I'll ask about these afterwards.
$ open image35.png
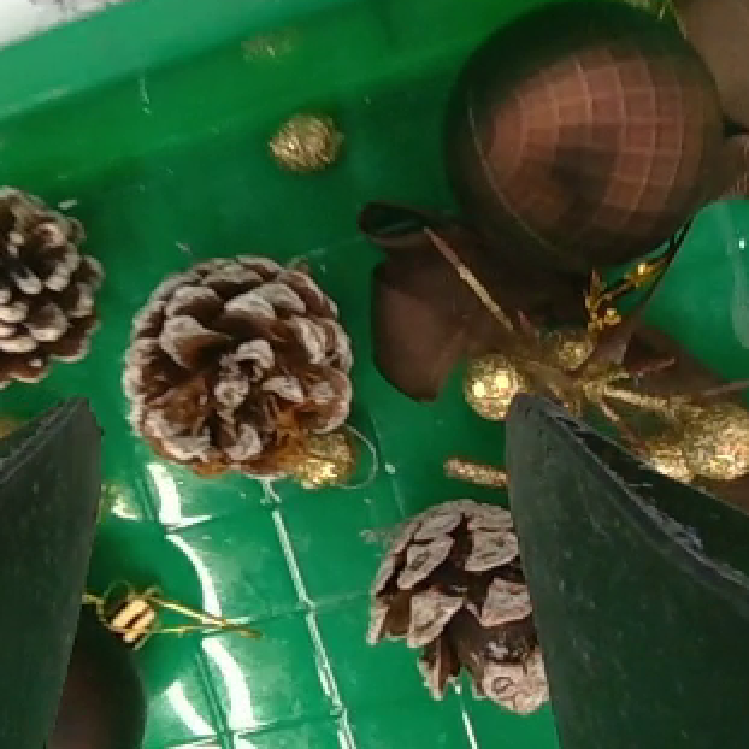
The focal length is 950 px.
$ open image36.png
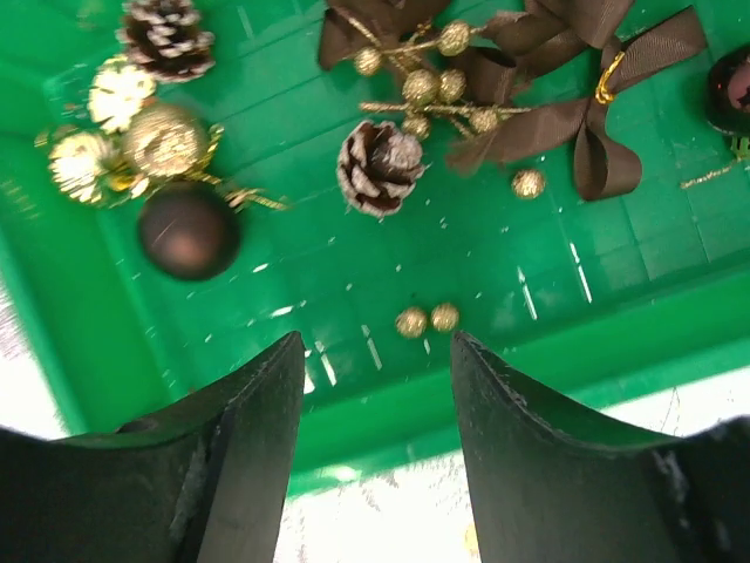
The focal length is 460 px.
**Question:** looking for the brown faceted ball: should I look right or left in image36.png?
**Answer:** left

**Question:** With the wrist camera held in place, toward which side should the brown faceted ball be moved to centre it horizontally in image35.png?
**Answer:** left

